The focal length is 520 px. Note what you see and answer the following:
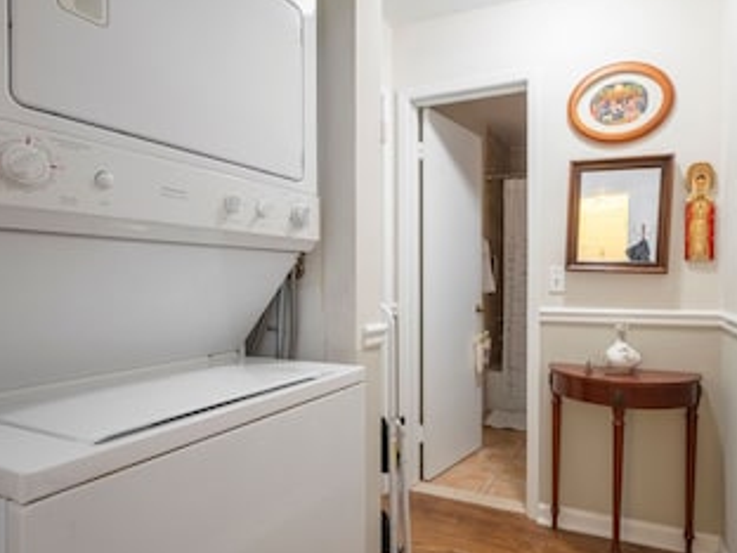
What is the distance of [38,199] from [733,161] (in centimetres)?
201

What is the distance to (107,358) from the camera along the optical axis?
1139mm

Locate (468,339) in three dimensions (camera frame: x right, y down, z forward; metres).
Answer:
(0.65, 0.40, 3.11)

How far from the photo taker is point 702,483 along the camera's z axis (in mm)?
1857

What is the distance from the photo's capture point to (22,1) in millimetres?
862

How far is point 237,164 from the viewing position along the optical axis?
46.9 inches

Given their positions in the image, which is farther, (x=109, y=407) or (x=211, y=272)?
(x=211, y=272)

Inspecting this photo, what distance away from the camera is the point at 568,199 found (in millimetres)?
2227

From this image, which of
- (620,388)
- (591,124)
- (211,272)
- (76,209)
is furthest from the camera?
(591,124)

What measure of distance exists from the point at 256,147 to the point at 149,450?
0.70m

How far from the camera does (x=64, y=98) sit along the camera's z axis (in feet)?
2.96

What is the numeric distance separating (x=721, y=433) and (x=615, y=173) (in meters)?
1.16

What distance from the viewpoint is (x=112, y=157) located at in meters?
0.95

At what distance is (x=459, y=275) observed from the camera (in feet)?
9.87

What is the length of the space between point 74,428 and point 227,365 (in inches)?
22.4

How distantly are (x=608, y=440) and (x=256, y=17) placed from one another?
199 centimetres

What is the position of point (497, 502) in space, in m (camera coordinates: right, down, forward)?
(0.66, 1.13, 2.42)

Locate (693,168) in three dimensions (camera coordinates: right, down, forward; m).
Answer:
(1.33, -0.43, 1.96)

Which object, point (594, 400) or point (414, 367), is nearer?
point (594, 400)

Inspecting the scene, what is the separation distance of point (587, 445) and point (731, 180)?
122 cm

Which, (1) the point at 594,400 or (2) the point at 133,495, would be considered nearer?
(2) the point at 133,495

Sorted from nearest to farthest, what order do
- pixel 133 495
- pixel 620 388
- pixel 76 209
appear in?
1. pixel 133 495
2. pixel 76 209
3. pixel 620 388

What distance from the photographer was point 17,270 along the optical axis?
93 cm
